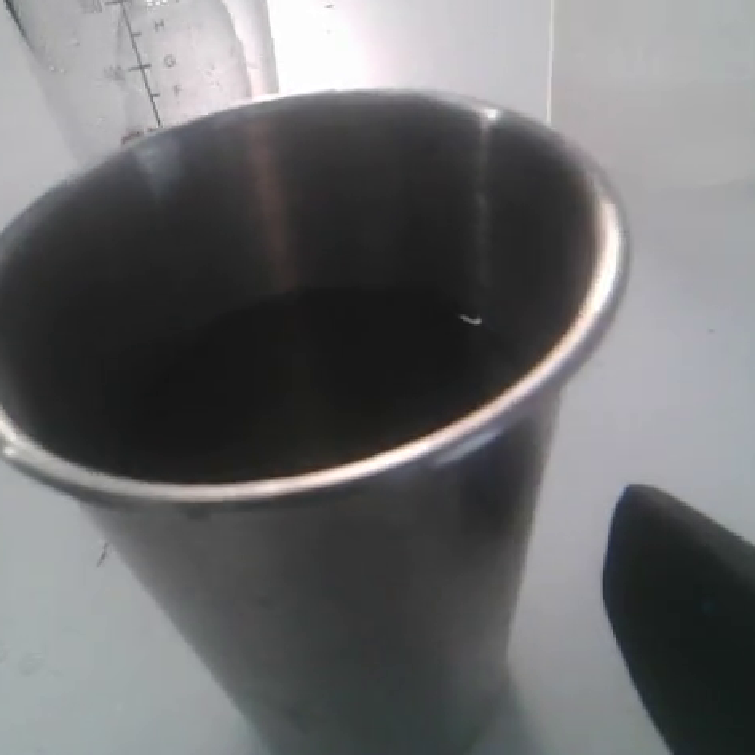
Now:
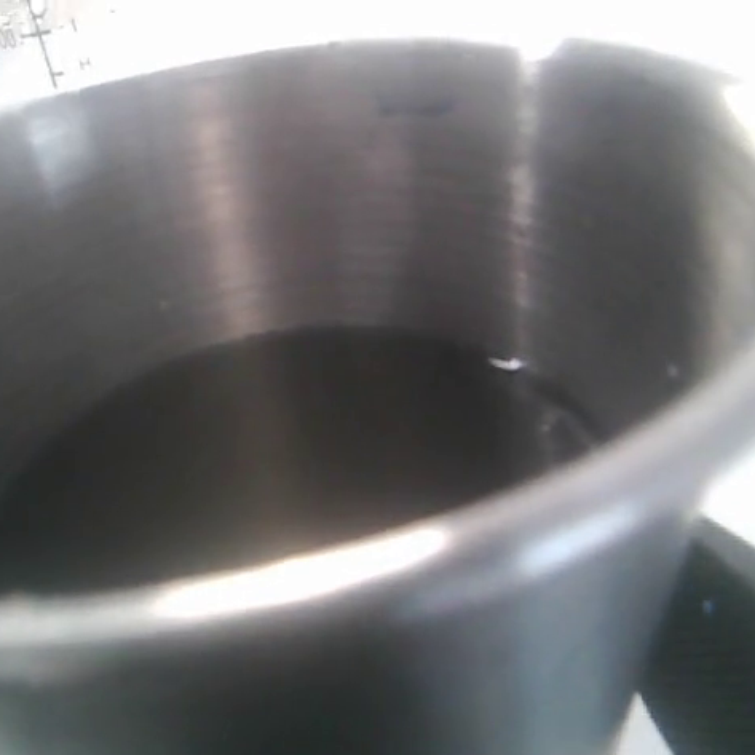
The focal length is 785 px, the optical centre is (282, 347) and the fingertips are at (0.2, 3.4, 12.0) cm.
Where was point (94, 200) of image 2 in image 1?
[185, 201]
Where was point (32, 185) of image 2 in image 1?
[144, 195]
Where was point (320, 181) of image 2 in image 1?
[344, 190]
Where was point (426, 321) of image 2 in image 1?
[413, 282]
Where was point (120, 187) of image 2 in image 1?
[198, 194]
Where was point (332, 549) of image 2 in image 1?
[348, 463]
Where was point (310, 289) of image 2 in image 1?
[335, 263]
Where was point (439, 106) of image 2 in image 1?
[419, 142]
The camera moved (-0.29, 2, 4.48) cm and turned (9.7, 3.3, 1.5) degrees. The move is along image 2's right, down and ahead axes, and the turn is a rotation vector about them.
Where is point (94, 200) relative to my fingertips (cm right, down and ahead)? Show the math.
In image 1: (185, 201)
Lens distortion: small
Without the rotation = (185, 201) rotated by (-9.7, -3.3, -1.5) degrees = (139, 338)
Disparity in y = 338 - 200 = 138 px
Pixels from centre = 338 - 347 = -9 px
Depth = (focal length × move down - pixels from centre × move ahead) / disparity = (785 × 2 - (-9) × 4.48) / 138 = (1570 - (-40.32)) / 138 = 1610.32 / 138 = 11.7 cm
Right of the camera = (x - centre x) × depth / focal length = (94 - 282) × 11.7 / 785 = -2.8 cm
Down from the camera = (y - centre y) × depth / focal length = (200 - 347) × 11.7 / 785 = -2.2 cm
Offset = (right, down, depth) - fingertips = (-2.8, -2.2, 11.7) - (0.2, 3.4, 12.0) = (-3.0, -5.6, -0.3) cm
Between the fingers? no
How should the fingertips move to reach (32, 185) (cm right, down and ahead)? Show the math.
In image 1: (144, 195)
Lens distortion: small
Without the rotation = (144, 195) rotated by (-9.7, -3.3, -1.5) degrees = (97, 333)
Disparity in y = 333 - 185 = 148 px
Pixels from centre = 333 - 347 = -14 px
Depth = (focal length × move down - pixels from centre × move ahead) / disparity = (785 × 2 - (-14) × 4.48) / 148 = (1570 - (-62.72)) / 148 = 1632.72 / 148 = 11.0 cm
Right of the camera = (x - centre x) × depth / focal length = (32 - 282) × 11.0 / 785 = -3.5 cm
Down from the camera = (y - centre y) × depth / focal length = (185 - 347) × 11.0 / 785 = -2.3 cm
Offset = (right, down, depth) - fingertips = (-3.5, -2.3, 11.0) - (0.2, 3.4, 12.0) = (-3.7, -5.7, -1.0) cm
Between the fingers? no
